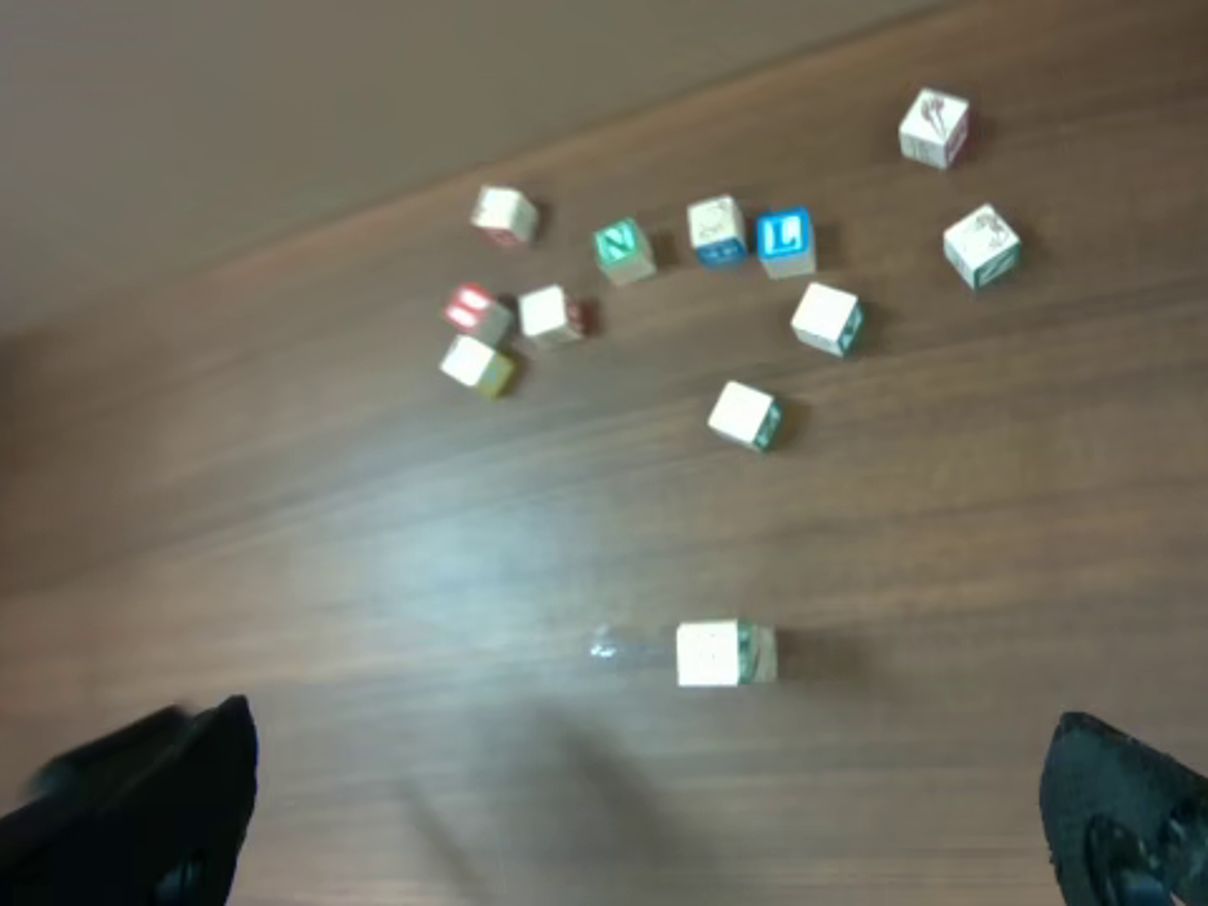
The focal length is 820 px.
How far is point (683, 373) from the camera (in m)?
0.543
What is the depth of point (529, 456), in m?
0.569
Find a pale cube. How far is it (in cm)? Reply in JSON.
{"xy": [934, 129], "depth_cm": 48.9}
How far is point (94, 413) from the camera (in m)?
0.744
